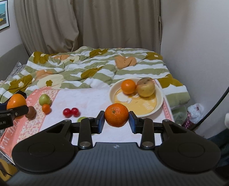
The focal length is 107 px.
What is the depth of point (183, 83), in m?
0.855
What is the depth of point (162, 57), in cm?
110.8
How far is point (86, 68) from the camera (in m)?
0.982
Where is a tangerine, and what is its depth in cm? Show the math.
Position in the image: (116, 117)
Edge pixels: (116, 103), (116, 127)
Size in the image = 127 - 103 = 24 px
True size: about 3.1 cm
Depth = focal length * true size / size in the image = 107 * 3.1 / 24 = 13.8 cm
